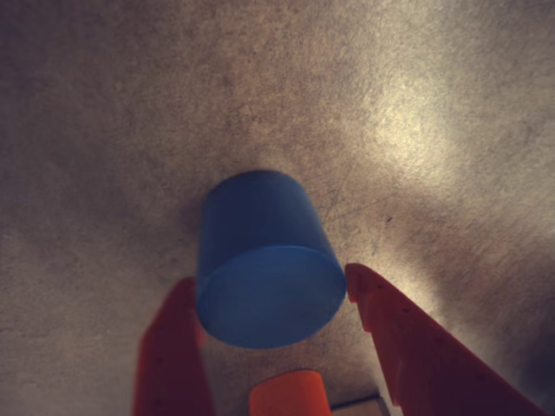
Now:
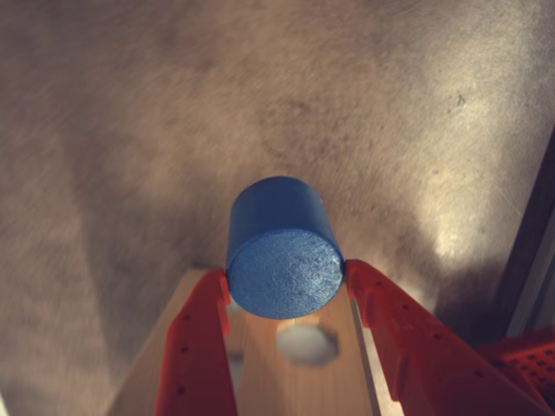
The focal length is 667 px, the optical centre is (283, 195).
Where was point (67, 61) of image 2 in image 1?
out of view
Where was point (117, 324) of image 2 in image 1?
out of view
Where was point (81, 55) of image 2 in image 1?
out of view
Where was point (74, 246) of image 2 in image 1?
out of view
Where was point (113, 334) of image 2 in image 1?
out of view
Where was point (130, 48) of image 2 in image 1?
out of view
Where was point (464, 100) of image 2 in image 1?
[539, 135]
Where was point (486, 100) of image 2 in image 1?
out of view
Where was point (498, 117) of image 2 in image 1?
out of view
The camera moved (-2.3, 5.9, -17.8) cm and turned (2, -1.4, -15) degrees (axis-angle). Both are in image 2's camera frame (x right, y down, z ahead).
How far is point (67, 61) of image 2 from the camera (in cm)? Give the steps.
In image 1: out of view, so can't triangulate
Depth ≈ 29.4 cm
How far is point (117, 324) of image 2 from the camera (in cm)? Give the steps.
In image 1: out of view, so can't triangulate
Depth ≈ 48.5 cm
